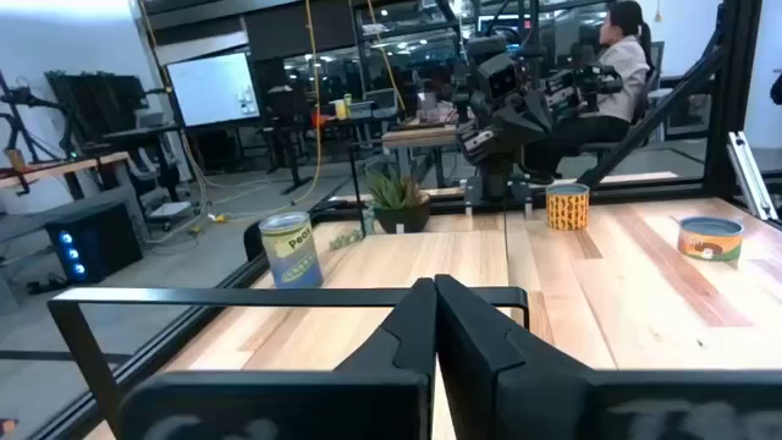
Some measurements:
Where's the blue-topped can near (286,227) relative to the claw, left or right?
I'm going with left.
distance camera the blue-topped can near (286,227)
Measure in m.
It's 0.526 metres away.
